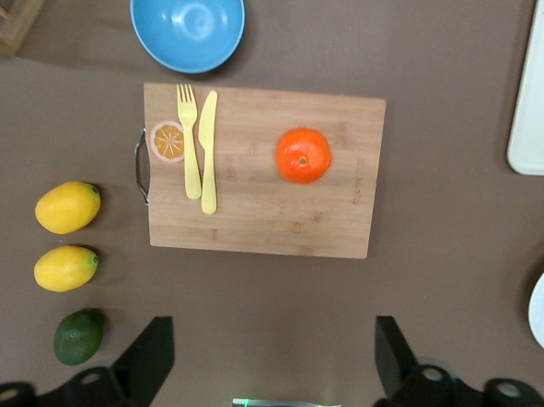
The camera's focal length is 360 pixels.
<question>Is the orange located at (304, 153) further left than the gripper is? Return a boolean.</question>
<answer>false</answer>
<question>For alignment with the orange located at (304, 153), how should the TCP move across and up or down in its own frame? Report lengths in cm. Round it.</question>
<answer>right 2 centimeters, up 8 centimeters</answer>
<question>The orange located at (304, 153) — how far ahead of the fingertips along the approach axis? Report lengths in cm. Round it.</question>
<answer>29 centimeters</answer>
